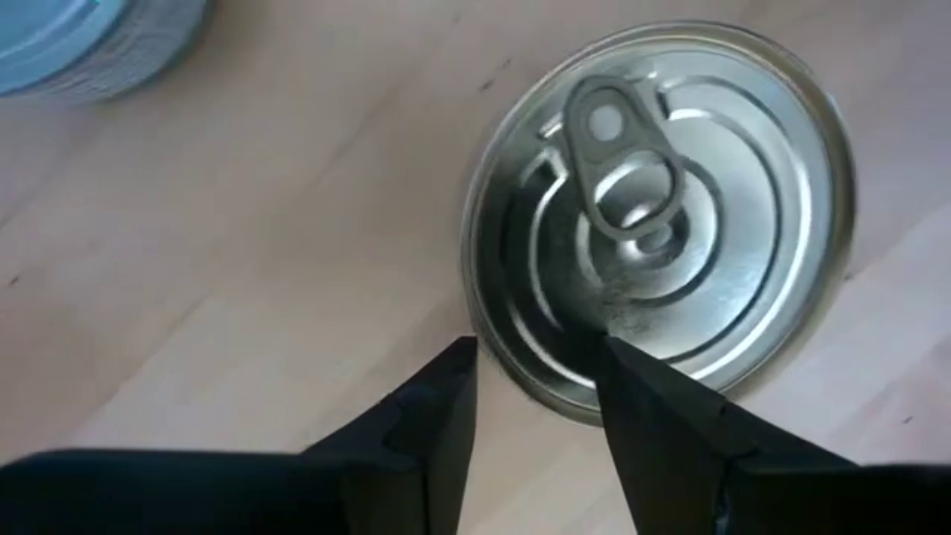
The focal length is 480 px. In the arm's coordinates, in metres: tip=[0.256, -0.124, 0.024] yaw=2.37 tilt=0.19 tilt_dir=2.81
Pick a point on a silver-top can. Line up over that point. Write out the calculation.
Silver-top can: pixel (691, 118)
Where the gripper would land: (507, 328)
Gap right in the picture ~ 0.045 m
Gap up in the picture ~ 0.053 m
Picture right, in the arm's axes = (cos(yaw), sin(yaw)) = (cos(2.37), sin(2.37)) = (-0.717, 0.697)
Picture up, in the arm's axes = (-sin(yaw), cos(yaw)) = (-0.697, -0.717)
Move = gap right * picture right + gap up * picture up = 0.045 * (-0.717, 0.697) + 0.053 * (-0.697, -0.717) = (-0.069, -0.007) m
Target = tip + move = (0.256, -0.124) + (-0.069, -0.007) = (0.187, -0.131) m
Distance to move = sqrt((-0.069)**2 + (-0.007)**2) = 0.069 m
Lined up before the move (within 0.02 m)? 0.069 >= 0.02, so no
